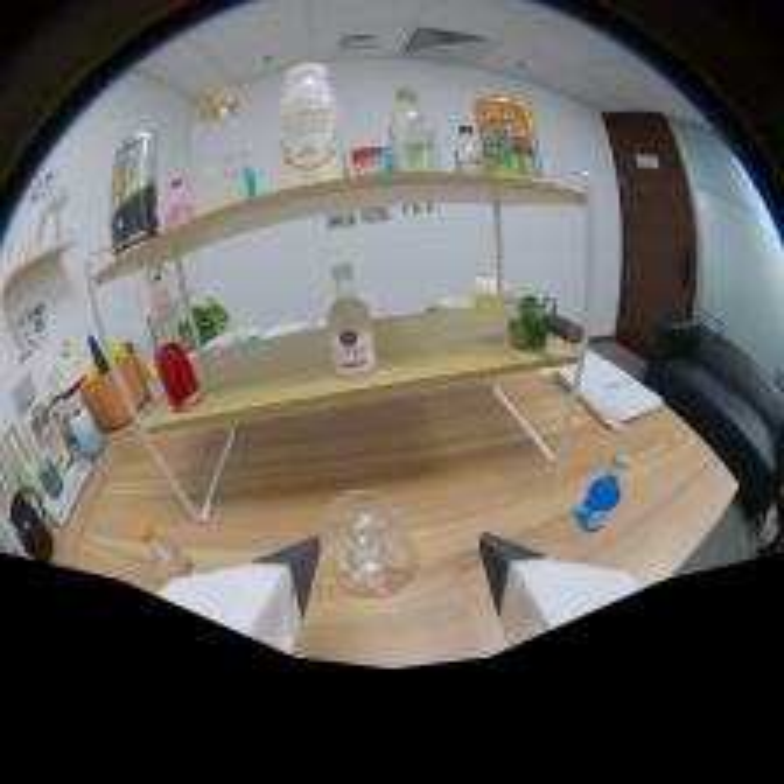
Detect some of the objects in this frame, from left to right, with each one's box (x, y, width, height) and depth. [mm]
1. wooden two-tier shelf: [88, 172, 507, 350]; 316 mm
2. white glass bottle: [133, 322, 31, 77]; 581 mm
3. clear bottle with orange cap: [136, 525, 60, 56]; 206 mm
4. red bottle: [158, 326, 45, 87]; 239 mm
5. clear glass bowl: [326, 490, 90, 108]; 224 mm
6. white glass bottle: [329, 262, 49, 116]; 254 mm
7. white glass bottle: [455, 126, 28, 49]; 263 mm
8. glass jar with green leaves: [508, 294, 45, 56]; 277 mm
9. white notebook: [553, 354, 109, 70]; 456 mm
10. blue bottle: [578, 452, 52, 80]; 237 mm

